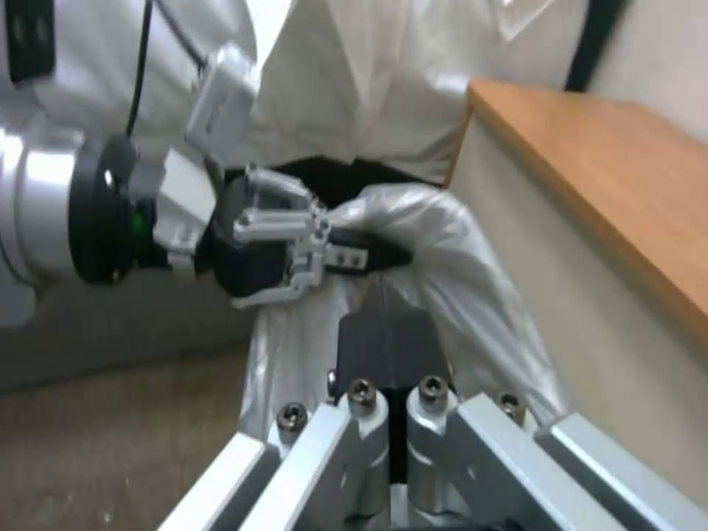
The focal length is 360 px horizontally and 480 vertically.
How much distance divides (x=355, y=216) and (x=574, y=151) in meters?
0.267

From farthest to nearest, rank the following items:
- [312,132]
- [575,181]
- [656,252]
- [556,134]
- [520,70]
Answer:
[520,70]
[312,132]
[556,134]
[575,181]
[656,252]

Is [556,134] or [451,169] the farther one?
[451,169]

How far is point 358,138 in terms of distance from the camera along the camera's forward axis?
1.436 feet

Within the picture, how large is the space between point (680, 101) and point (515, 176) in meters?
0.348

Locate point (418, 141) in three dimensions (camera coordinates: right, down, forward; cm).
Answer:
(9.6, -14.5, 54.3)

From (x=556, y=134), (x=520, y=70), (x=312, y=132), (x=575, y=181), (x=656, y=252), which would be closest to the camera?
(x=656, y=252)

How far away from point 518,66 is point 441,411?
1.887 ft

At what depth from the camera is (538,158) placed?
0.341 m

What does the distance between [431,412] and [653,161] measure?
17.44 inches

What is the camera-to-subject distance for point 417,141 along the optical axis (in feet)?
1.779

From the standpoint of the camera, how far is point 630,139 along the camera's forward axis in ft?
1.385

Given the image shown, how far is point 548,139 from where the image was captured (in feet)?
1.201

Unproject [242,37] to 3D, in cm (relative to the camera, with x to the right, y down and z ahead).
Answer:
(-11.5, -17.7, 36.4)

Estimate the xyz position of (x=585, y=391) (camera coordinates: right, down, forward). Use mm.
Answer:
(211, 85, 325)

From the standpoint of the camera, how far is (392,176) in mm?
566

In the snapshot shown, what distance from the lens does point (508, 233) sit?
0.405 m

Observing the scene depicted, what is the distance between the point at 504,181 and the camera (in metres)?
0.407

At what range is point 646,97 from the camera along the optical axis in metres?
0.560

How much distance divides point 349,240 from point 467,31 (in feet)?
1.301

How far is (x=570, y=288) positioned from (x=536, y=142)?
0.367 ft

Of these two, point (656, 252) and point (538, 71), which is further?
point (538, 71)

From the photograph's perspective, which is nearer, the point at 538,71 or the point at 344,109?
the point at 344,109
